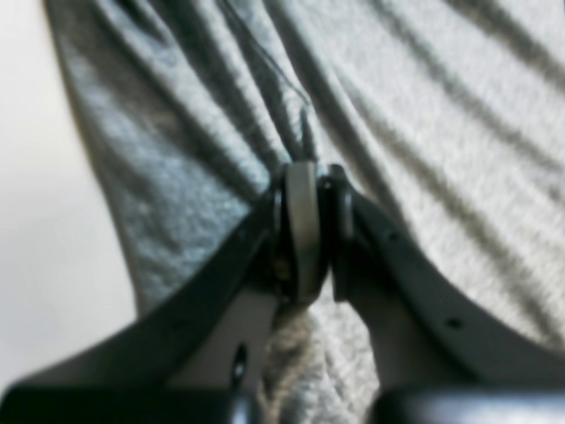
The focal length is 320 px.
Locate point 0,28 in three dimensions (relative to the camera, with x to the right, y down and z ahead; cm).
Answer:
(-11.2, -7.4, 14.2)

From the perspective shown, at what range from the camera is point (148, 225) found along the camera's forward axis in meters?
0.142

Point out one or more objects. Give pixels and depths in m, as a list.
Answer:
- t-shirt (472, 148): 0.169 m

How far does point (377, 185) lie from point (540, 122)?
0.397 feet

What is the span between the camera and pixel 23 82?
0.142 m

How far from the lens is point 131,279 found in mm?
145

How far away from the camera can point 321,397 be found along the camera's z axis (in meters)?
0.136

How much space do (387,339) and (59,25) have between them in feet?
0.569

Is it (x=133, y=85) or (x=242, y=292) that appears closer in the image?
(x=242, y=292)

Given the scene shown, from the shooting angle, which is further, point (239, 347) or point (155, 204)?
point (155, 204)

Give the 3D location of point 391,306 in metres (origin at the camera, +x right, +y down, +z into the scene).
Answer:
(0.024, 0.021, 0.069)

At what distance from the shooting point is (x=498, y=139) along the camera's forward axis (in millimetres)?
173

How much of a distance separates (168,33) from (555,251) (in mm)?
235

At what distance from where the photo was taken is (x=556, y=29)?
0.190 metres

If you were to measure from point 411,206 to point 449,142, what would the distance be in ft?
0.145

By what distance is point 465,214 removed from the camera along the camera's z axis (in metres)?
0.163

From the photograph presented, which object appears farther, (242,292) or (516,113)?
(516,113)

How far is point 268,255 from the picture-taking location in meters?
0.090
